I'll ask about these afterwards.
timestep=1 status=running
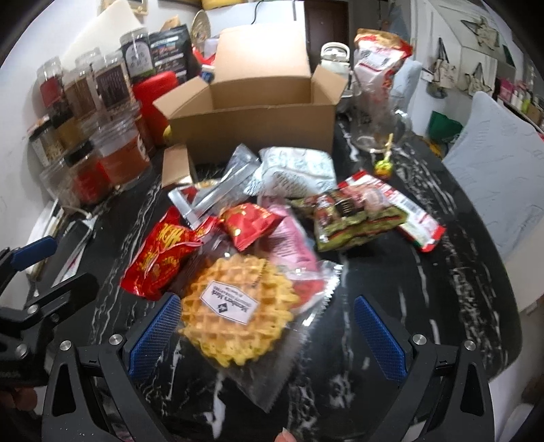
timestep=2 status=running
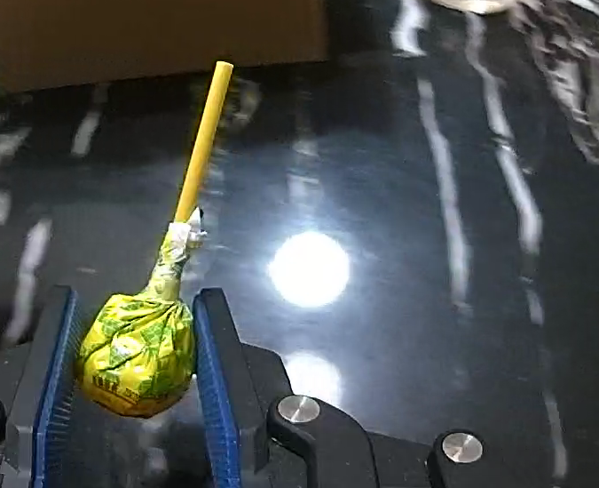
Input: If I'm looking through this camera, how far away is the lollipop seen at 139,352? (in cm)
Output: 10.4cm
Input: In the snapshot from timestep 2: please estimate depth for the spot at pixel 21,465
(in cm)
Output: 6.5cm
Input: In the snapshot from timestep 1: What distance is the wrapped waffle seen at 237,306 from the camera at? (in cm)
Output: 13.2cm
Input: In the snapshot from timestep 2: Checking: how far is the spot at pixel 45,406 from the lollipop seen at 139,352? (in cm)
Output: 2.9cm
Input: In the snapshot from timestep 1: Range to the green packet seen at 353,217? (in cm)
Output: 16.8cm
